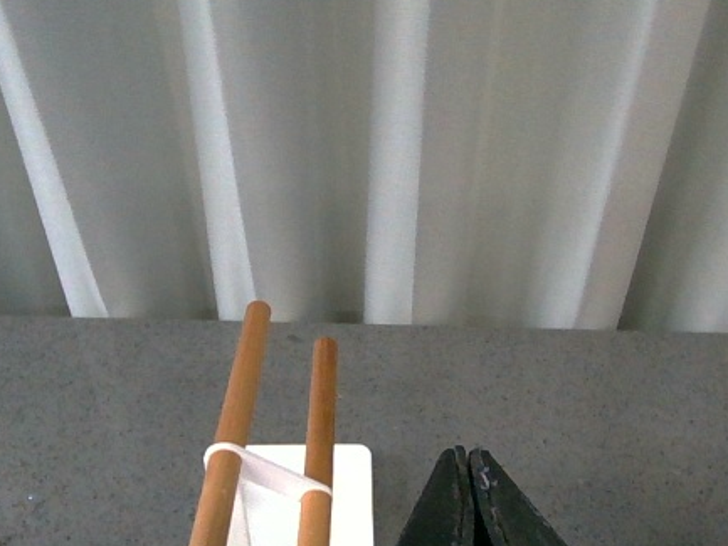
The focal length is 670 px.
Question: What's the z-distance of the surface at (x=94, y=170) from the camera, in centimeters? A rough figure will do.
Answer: 56

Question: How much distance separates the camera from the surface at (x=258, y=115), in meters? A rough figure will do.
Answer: 0.53

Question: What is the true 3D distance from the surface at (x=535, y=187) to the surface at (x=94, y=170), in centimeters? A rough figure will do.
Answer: 37

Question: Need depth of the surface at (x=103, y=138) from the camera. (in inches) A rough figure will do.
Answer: 22

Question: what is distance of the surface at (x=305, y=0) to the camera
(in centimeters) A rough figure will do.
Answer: 51

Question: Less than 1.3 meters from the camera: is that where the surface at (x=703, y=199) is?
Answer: Yep

